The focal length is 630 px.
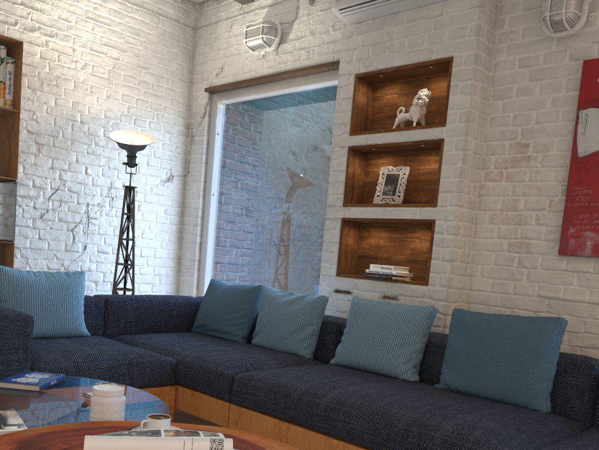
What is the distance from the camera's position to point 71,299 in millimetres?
3549

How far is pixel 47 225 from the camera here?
4.64 m

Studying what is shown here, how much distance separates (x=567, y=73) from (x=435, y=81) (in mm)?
772

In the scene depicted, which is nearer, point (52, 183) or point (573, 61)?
point (573, 61)

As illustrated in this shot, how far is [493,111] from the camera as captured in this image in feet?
11.8

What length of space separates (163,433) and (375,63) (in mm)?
2995

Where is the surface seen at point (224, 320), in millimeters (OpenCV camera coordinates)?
(-486, 614, 4026)

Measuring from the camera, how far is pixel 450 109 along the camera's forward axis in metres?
3.58

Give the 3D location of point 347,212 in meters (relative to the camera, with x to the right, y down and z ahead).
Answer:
(0.30, -0.07, 4.00)

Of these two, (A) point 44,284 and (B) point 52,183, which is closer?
(A) point 44,284

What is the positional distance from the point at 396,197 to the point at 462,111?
616mm

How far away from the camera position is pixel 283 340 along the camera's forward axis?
3.66 meters

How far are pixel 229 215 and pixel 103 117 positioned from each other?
1.22m

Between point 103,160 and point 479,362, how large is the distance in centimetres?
338

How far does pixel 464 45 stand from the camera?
3.57 m

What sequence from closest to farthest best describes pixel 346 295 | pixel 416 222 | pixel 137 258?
1. pixel 416 222
2. pixel 346 295
3. pixel 137 258

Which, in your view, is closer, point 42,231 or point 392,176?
point 392,176

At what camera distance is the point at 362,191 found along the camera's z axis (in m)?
4.14

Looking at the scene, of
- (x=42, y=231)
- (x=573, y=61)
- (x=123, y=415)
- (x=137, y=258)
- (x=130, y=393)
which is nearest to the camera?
(x=123, y=415)

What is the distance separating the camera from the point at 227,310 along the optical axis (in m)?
4.04

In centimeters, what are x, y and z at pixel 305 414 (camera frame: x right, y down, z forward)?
(3, 82, 263)

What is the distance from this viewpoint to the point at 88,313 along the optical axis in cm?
377

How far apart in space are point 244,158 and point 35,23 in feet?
5.68
